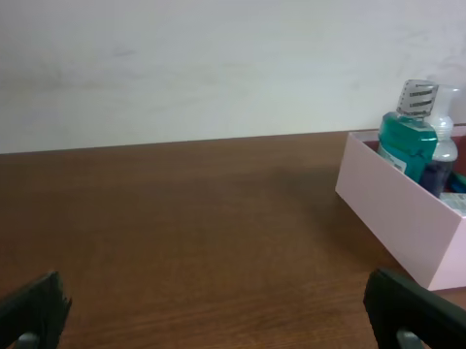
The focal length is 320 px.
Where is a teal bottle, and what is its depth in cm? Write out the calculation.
Location: (407, 135)
Edges: (399, 169), (423, 81)
Apparent size = √((423 - 399)² + (169 - 81)²) = 91 px
Actual size ≈ 9.4 cm
Distance = focal length × actual size / apparent size = 320 × 9.4 / 91 = 33.1 cm
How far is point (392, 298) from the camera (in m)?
0.082
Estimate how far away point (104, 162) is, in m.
0.551
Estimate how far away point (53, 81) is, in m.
0.543
